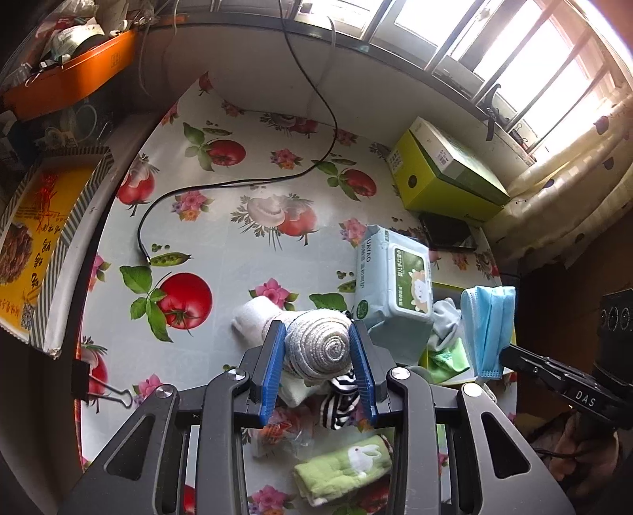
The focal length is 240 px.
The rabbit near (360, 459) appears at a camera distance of 8 inches.
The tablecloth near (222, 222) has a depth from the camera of 12 inches.
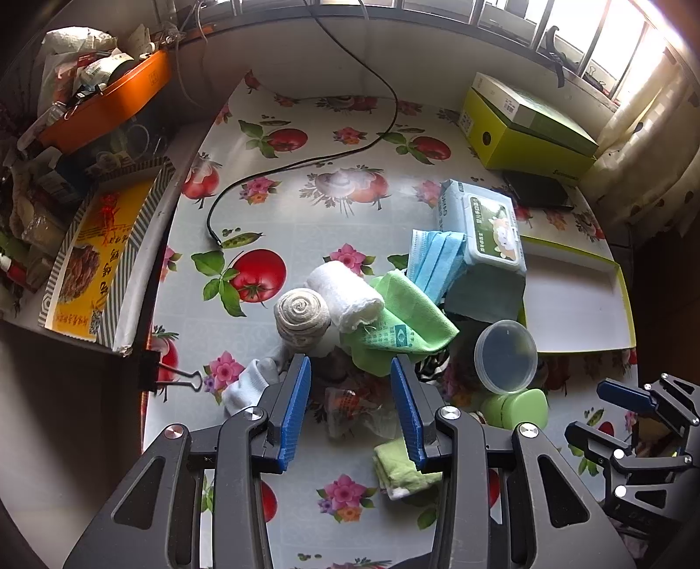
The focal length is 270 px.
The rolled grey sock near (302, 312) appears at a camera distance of 8 inches.
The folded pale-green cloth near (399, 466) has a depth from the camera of 8 inches.
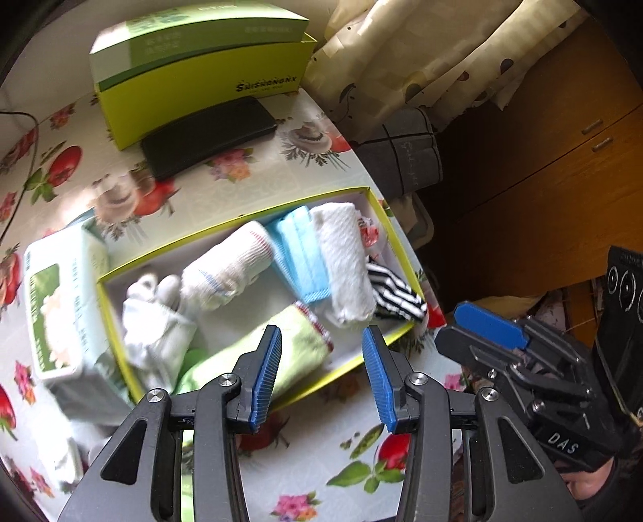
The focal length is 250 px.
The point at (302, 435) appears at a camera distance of 8 inches.
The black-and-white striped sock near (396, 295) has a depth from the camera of 9 inches.
